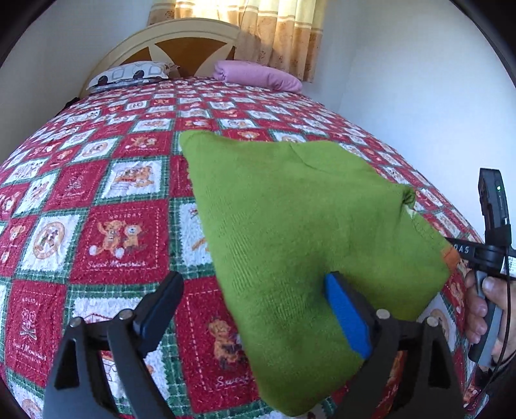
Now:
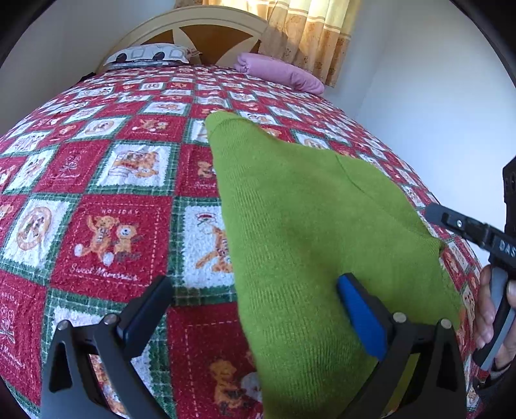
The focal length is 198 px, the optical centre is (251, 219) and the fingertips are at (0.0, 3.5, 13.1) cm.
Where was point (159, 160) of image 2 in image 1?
[153, 172]
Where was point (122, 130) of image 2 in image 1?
[116, 149]
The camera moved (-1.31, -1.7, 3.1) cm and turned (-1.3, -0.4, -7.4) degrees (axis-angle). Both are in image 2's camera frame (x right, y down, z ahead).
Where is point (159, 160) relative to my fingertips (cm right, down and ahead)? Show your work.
Same point in image 1: (153, 172)
Lens distortion: too large to triangulate
Estimated depth ≈ 18.9 cm
Right of the camera ≈ -9.9 cm
Down from the camera ≈ -6.3 cm
From the fingertips = (right, down, depth) − fingertips = (-9.9, -6.3, 18.9) − (0.0, 3.5, 13.1) = (-9.9, -9.8, 5.8) cm
If I closed now, would that point be between the fingertips? no
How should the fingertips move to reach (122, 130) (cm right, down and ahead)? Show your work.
Same point in image 1: (116, 149)
Lens distortion: too large to triangulate
Estimated depth ≈ 21.2 cm
Right of the camera ≈ -18.1 cm
Down from the camera ≈ -12.6 cm
From the fingertips = (right, down, depth) − fingertips = (-18.1, -12.6, 21.2) − (0.0, 3.5, 13.1) = (-18.1, -16.1, 8.1) cm
If I closed now, would that point be between the fingertips? no
